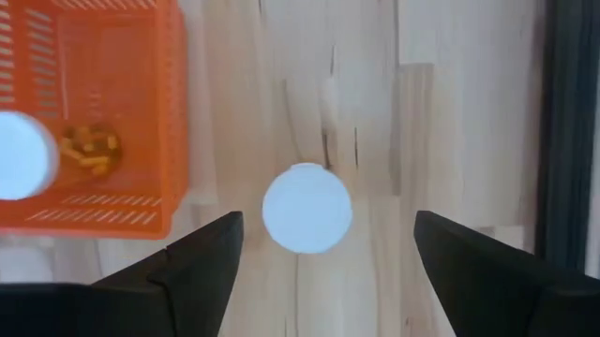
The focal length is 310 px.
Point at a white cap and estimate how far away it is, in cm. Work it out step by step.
Position in the image: (307, 204)
Opposite edges: (270, 185), (344, 234)
Size in pixels = √((344 − 270)² + (234 − 185)²) = 89 px
Real size ≈ 4.5 cm
Distance = focal length × real size / size in pixels = 310 × 4.5 / 89 = 15.7 cm
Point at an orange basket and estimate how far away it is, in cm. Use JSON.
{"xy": [92, 51], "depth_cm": 21.0}
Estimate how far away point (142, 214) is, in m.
0.188
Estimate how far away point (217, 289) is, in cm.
8.3
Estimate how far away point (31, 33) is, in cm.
19.3
